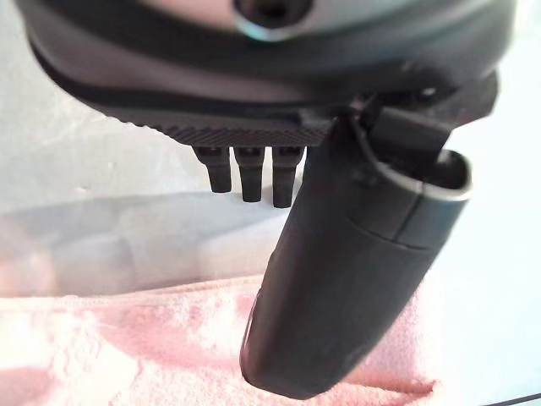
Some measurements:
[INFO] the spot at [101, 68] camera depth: 4.7 cm
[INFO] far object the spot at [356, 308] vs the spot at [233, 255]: The spot at [233, 255]
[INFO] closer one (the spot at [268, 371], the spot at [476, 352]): The spot at [268, 371]
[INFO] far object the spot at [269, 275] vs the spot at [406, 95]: The spot at [269, 275]
